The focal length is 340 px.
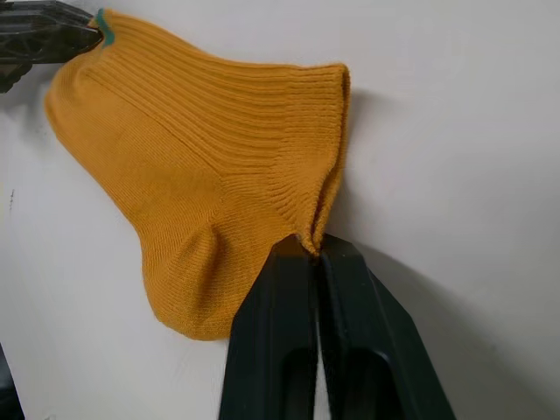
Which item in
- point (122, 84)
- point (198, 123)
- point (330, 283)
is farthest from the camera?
point (122, 84)

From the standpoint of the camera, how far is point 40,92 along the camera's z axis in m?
0.233

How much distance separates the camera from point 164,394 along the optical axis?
0.377 feet

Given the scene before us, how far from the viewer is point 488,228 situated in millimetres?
85

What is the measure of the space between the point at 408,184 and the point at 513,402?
0.056 m

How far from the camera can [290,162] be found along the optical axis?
0.107 meters

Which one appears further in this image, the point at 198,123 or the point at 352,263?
the point at 198,123

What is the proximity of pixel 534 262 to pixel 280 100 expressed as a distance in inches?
3.25

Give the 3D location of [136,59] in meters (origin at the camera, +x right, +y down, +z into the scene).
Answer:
(-0.072, -0.076, 0.171)

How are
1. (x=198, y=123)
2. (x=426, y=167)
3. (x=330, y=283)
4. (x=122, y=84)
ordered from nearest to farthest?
(x=330, y=283)
(x=426, y=167)
(x=198, y=123)
(x=122, y=84)

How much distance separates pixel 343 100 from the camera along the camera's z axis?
0.335ft

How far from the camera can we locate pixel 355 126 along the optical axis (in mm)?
102

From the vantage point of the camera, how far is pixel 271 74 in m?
0.113

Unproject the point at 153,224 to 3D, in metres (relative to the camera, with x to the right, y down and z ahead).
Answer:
(-0.049, 0.006, 0.132)

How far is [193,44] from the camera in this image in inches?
6.28

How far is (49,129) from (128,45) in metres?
0.081

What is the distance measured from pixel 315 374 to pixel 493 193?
63mm

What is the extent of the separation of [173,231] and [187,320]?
0.109 ft

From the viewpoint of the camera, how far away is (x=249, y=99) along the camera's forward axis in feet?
0.393

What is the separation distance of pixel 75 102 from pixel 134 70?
4.5 centimetres

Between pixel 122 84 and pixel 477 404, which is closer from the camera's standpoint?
pixel 477 404

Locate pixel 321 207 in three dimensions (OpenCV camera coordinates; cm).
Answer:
(1.2, 0.0, 9.8)

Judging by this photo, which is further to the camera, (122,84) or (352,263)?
(122,84)
